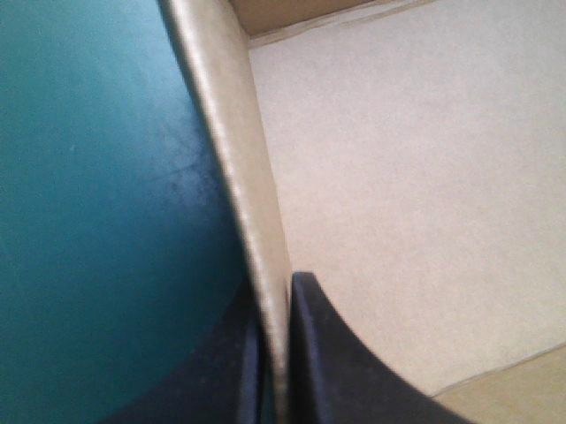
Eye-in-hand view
[request] Give me the depth of pixel (483, 212).
(A) 19cm
(B) 26cm
(C) 37cm
[reply] (A) 19cm
[request] Give me the depth of pixel (425, 242).
(A) 7cm
(B) 19cm
(C) 11cm
[reply] (B) 19cm
[request] Give me the depth of pixel (322, 128).
(A) 141cm
(B) 18cm
(C) 71cm
(D) 36cm
[reply] (B) 18cm
[request] Give me the depth of pixel (29, 367).
(A) 18cm
(B) 8cm
(C) 39cm
(D) 82cm
[reply] (A) 18cm
[request] Give me the depth of pixel (248, 329).
(A) 4cm
(B) 3cm
(C) 9cm
(D) 6cm
[reply] (C) 9cm
[request] Give me the depth of pixel (12, 255).
(A) 6cm
(B) 10cm
(C) 18cm
[reply] (C) 18cm
[request] what is distance of pixel (32, 319) to the camera
(A) 11cm
(B) 6cm
(C) 31cm
(D) 18cm
[reply] (D) 18cm
[request] Give the 3D distance separating pixel (322, 128) and pixel (425, 242).
(A) 7cm
(B) 4cm
[reply] (A) 7cm
